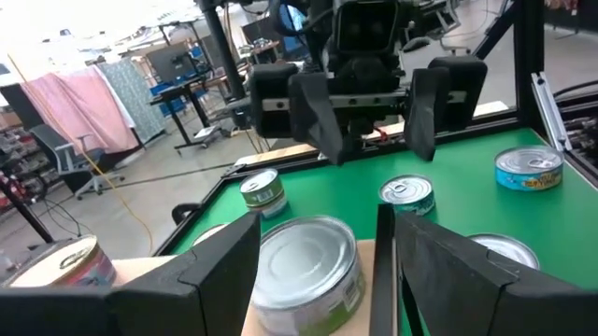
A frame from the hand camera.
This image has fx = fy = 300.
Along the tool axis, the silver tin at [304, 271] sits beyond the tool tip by 0.061 m.
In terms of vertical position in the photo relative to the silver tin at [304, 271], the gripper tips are further up.
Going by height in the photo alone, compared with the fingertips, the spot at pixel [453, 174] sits higher.
